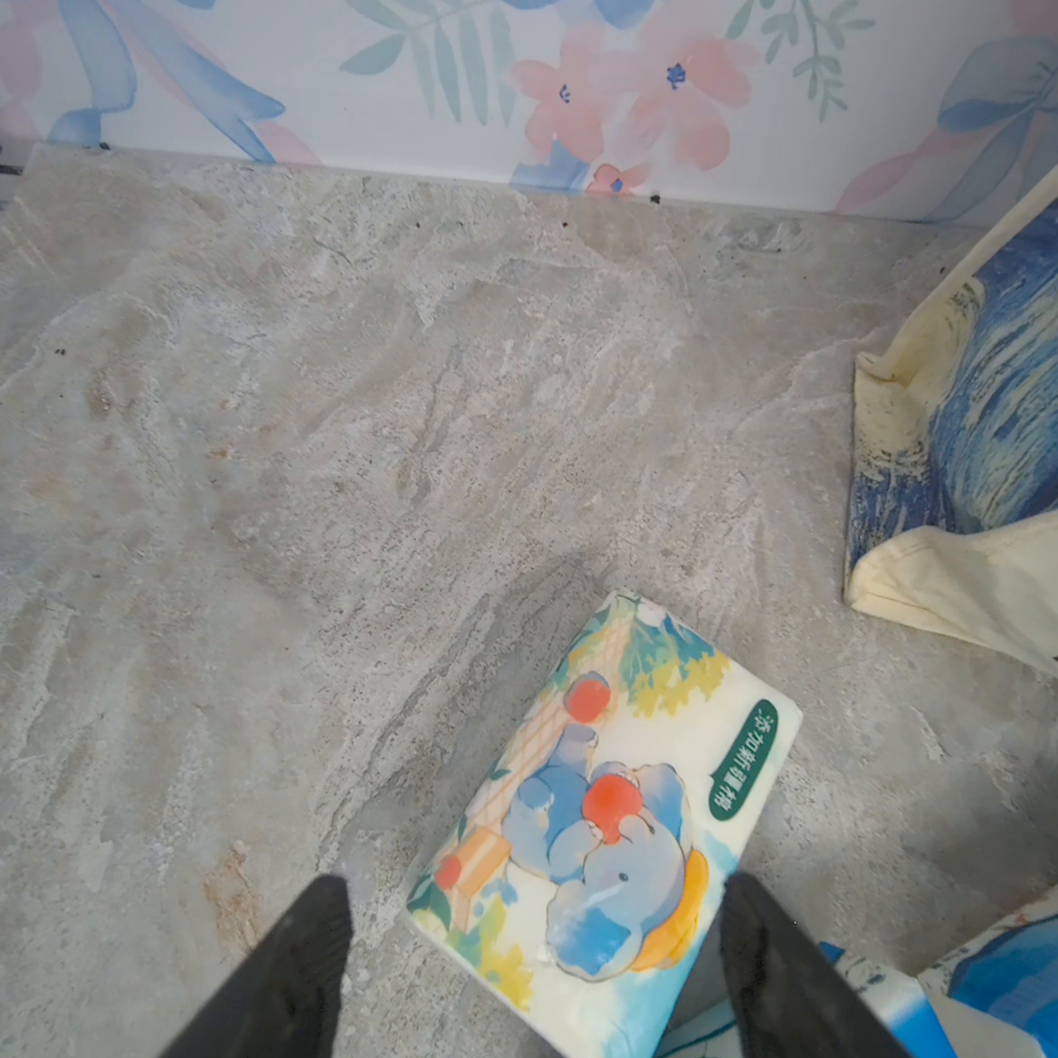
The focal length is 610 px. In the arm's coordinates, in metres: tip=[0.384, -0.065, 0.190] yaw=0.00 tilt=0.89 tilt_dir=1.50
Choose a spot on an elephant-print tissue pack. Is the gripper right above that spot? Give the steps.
Elephant-print tissue pack: pixel (571, 888)
Where the gripper would land: (508, 868)
Error right in the image ≈ 0.021 m
Error up in the image ≈ -0.006 m
Image right, in the arm's axes = (cos(yaw), sin(yaw)) = (cos(0.00), sin(0.00)) = (1.000, 0.000)
Image up, in the arm's axes = (-sin(yaw), cos(yaw)) = (0.000, 1.000)
Move = error right × image right + error up × image up = 0.021 × (1.000, 0.000) + (-0.006) × (0.000, 1.000) = (0.021, -0.006) m
Target = tip + move = (0.384, -0.065) + (0.021, -0.006) = (0.405, -0.071) m
Length of the move = √(0.021² + (-0.006)²) = 0.022 m
Lined up (within 0.02 m)? 0.022 ≥ 0.02, so no
